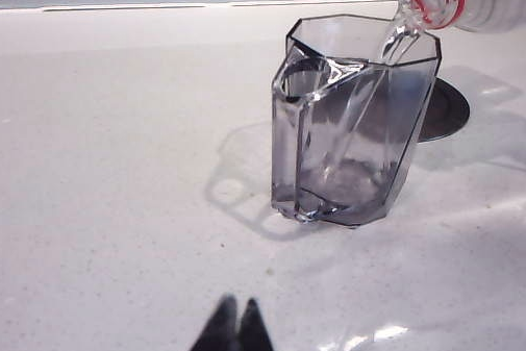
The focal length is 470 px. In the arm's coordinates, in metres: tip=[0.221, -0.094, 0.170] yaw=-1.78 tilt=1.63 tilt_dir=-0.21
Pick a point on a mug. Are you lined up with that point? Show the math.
Mug: pixel (355, 125)
Spot straight below the gripper: below the picture
Error right in the picture ≈ 0.043 m
Error up in the picture ≈ 0.137 m
Picture right, in the arm's axes = (cos(yaw), sin(yaw)) = (cos(-1.78), sin(-1.78)) = (-0.208, -0.978)
Picture up, in the arm's axes = (-sin(yaw), cos(yaw)) = (0.978, -0.208)
Move = error right * picture right + error up * picture up = 0.043 * (-0.208, -0.978) + 0.137 * (0.978, -0.208) = (0.125, -0.071) m
New position = tip + move = (0.221, -0.094) + (0.125, -0.071) = (0.346, -0.165) m
Distance to move = sqrt(0.125^2 + (-0.071)^2) = 0.144 m
Lined up (within 0.02 m)? 0.144 >= 0.02, so no
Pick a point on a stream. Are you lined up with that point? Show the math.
Stream: pixel (385, 47)
Spot straight below the gripper: below the picture
Error right in the picture ≈ 0.065 m
Error up in the picture ≈ 0.194 m
Picture right, in the arm's axes = (cos(yaw), sin(yaw)) = (cos(-1.78), sin(-1.78)) = (-0.208, -0.978)
Picture up, in the arm's axes = (-sin(yaw), cos(yaw)) = (0.978, -0.208)
Move = error right * picture right + error up * picture up = 0.065 * (-0.208, -0.978) + 0.194 * (0.978, -0.208) = (0.176, -0.104) m
New position = tip + move = (0.221, -0.094) + (0.176, -0.104) = (0.397, -0.198) m
Distance to move = sqrt(0.176^2 + (-0.104)^2) = 0.204 m
Lined up (within 0.02 m)? 0.204 >= 0.02, so no
